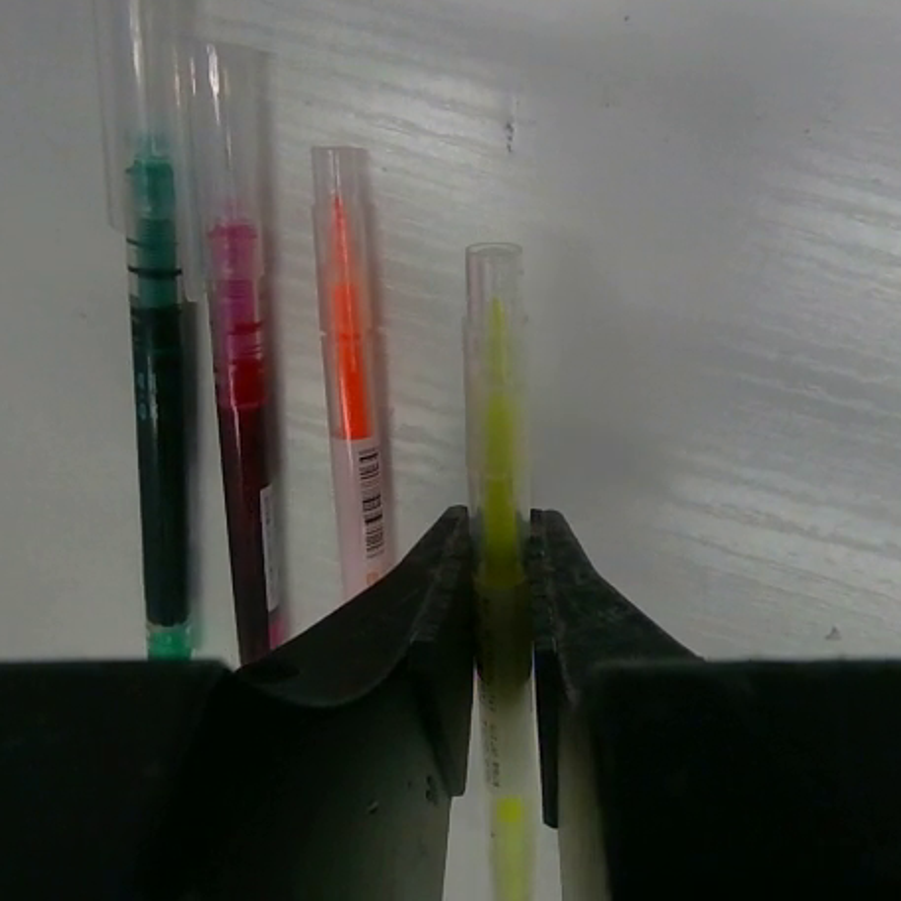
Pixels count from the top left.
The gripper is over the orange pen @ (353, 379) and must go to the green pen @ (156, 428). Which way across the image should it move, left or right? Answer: left
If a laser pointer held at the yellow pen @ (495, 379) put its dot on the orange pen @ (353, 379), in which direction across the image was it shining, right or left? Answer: left
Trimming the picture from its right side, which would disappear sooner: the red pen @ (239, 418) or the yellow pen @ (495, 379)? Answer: the yellow pen
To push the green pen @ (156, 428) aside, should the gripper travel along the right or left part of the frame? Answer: left
